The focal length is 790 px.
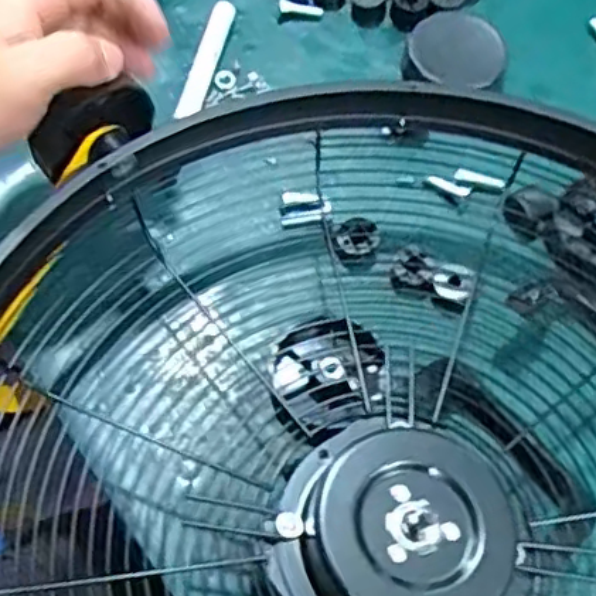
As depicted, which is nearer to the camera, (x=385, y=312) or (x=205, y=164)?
(x=205, y=164)

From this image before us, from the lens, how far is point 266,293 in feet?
1.64

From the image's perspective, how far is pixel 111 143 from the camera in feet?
1.28

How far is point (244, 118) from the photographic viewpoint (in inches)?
16.72

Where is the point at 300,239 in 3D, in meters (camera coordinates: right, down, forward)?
(0.001, -0.036, 0.491)

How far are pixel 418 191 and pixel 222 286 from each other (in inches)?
5.13

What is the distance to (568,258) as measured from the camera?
50.2 cm

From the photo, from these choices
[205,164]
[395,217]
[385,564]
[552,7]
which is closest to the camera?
[385,564]

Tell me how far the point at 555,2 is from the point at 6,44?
411 mm

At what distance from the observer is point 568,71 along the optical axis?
0.58 metres

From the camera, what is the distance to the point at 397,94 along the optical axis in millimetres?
441

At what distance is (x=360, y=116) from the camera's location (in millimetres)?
448

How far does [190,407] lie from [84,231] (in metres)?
0.13

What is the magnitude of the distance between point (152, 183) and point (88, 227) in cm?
4.3

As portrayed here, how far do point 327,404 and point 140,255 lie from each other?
5.37 inches

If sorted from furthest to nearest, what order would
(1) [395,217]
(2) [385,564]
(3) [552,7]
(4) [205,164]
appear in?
1. (3) [552,7]
2. (1) [395,217]
3. (4) [205,164]
4. (2) [385,564]

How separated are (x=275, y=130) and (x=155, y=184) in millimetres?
73

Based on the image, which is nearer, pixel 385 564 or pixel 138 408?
pixel 385 564

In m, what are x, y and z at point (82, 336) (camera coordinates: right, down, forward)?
(-0.125, 0.022, 0.449)

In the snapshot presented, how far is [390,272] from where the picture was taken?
1.628 feet

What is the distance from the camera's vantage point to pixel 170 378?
0.47 m

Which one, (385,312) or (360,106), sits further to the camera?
(385,312)

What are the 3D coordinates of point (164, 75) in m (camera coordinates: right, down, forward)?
(-0.091, -0.151, 0.530)
